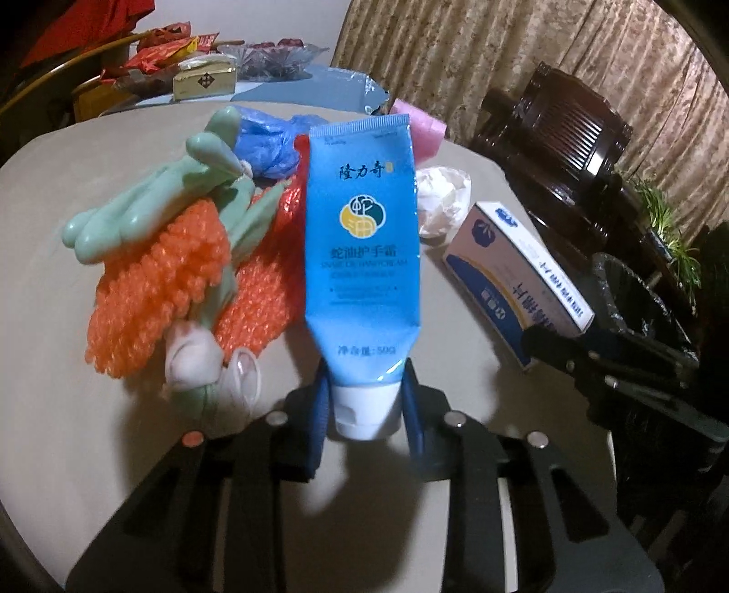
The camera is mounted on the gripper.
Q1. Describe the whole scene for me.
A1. A black two-jaw gripper is at a pale round table, with a blue tube of hand cream standing cap-down between its jaws. Green rubber gloves, orange-red textured items, a medicine-style box and crumpled plastic and paper are on the table around it. Behind are patterned curtains, a dark wooden chair, a green plant and a table with packets on it.

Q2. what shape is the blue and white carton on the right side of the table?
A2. a rectangular box

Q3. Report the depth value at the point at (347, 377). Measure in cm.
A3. 10.0

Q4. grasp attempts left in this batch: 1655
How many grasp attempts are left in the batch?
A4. 1655 grasp attempts

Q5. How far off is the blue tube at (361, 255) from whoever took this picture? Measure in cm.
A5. 10.8

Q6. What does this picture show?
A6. A gripper's view of a cluttered table, with a blue and white squeeze tube between the jaws and gloves and a small box nearby.

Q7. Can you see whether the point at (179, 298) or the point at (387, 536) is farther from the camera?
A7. point at (387, 536)

